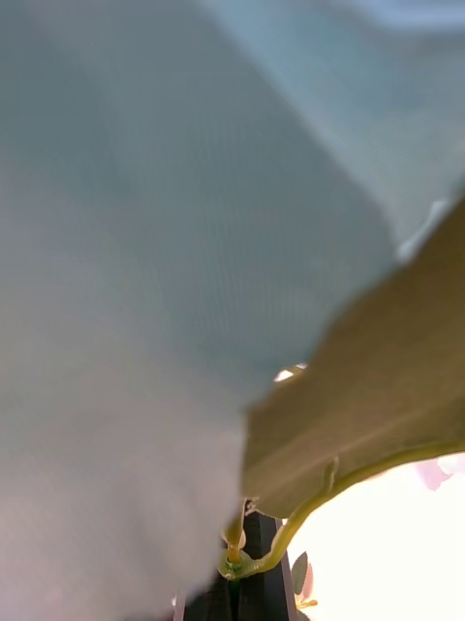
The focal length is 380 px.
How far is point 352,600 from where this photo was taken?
39.4 centimetres

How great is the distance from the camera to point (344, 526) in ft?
1.508

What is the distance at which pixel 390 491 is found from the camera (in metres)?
0.444

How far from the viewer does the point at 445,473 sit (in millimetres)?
410

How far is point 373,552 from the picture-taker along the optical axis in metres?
0.411

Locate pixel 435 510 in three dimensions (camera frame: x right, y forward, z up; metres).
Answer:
(0.217, 0.393, -0.207)

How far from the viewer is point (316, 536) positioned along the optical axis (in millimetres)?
480

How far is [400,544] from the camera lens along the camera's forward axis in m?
0.396

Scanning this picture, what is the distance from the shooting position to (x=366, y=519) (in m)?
0.444

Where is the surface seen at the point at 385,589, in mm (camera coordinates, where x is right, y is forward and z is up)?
(158, 378, -279)

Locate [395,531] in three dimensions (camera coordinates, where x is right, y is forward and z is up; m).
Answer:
(0.182, 0.408, -0.238)

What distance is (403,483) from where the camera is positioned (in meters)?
0.439

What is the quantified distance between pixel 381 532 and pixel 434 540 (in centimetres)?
6.1
